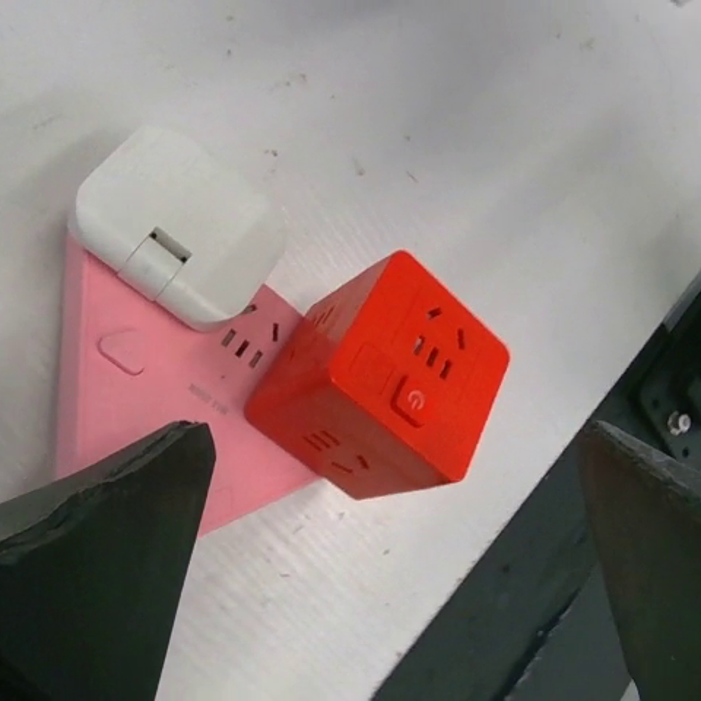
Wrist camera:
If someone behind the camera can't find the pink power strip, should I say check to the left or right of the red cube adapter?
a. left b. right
a
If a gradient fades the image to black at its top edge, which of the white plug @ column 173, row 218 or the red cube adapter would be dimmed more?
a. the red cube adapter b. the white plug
b
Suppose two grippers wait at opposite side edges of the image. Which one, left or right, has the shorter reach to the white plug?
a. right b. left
b
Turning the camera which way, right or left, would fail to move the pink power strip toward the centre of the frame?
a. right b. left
a
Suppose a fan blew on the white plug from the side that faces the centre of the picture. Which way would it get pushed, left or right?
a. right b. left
b
